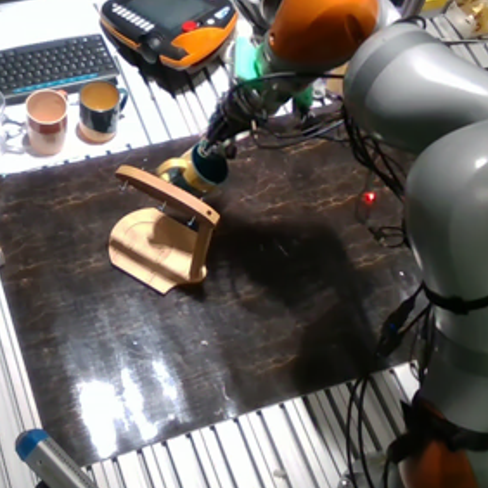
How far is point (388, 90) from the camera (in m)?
0.912
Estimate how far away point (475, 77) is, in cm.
88.4
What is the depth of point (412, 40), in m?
0.923
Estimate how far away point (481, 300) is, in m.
0.838
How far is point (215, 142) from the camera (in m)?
1.346
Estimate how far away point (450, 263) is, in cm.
81.7
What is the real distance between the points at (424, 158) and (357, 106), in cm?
16.6
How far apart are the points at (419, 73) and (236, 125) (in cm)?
41.9
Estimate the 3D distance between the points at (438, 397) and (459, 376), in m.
0.042
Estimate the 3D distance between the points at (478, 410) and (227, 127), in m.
0.627
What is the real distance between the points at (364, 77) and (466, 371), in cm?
36.6
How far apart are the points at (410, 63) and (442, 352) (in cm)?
33.8
